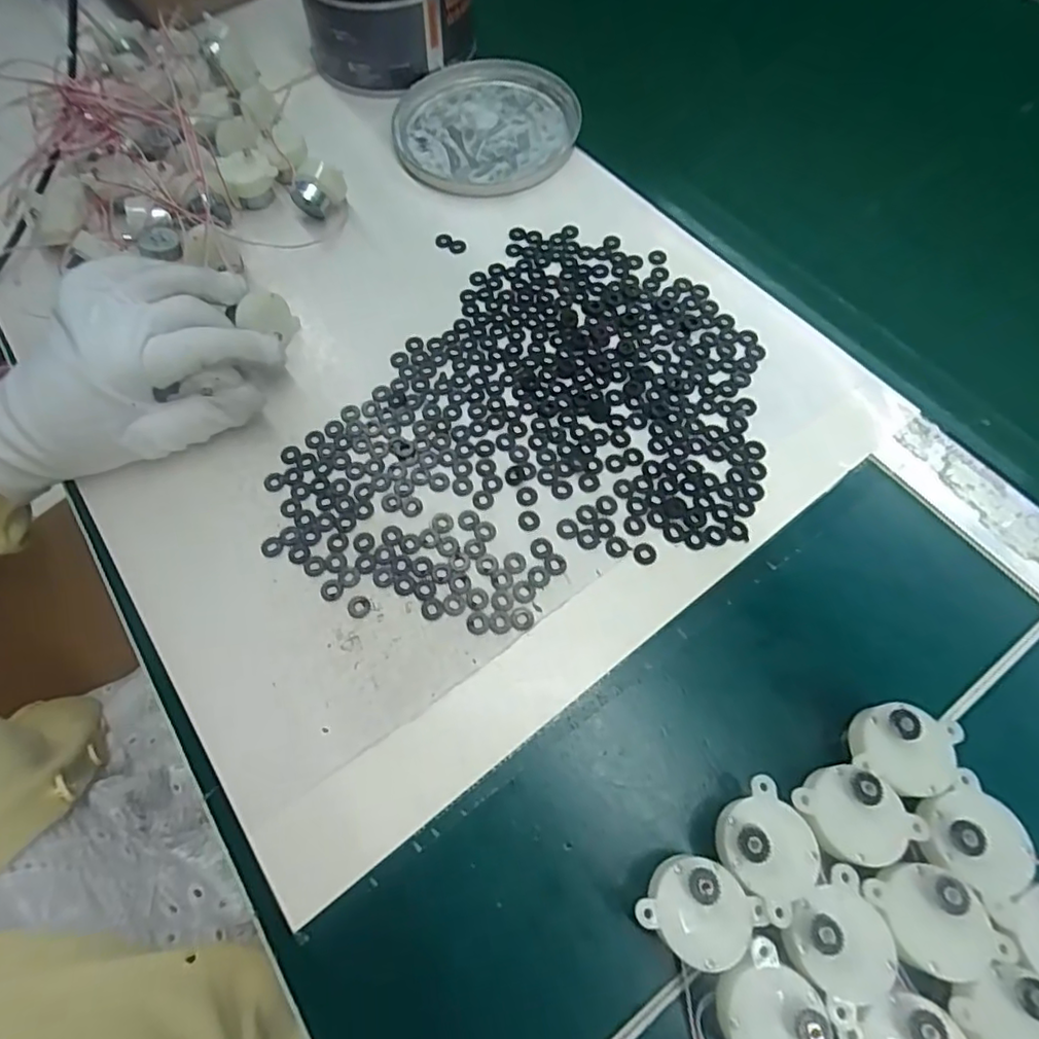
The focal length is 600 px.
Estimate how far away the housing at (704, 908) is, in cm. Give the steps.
Edge pixels: (655, 870), (747, 954)
True size ~ 4.5 cm
Size in the image = sqrt((747 - 655)**2 + (954 - 870)**2) = 125 px
Depth = focal length * true size / size in the image = 600 * 4.5 / 125 = 21.6 cm
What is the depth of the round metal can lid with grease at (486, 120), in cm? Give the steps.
Edge pixels: (392, 127), (581, 127)
True size ~ 13.8 cm
Size in the image = 581 - 392 = 189 px
Depth = focal length * true size / size in the image = 600 * 13.8 / 189 = 43.8 cm
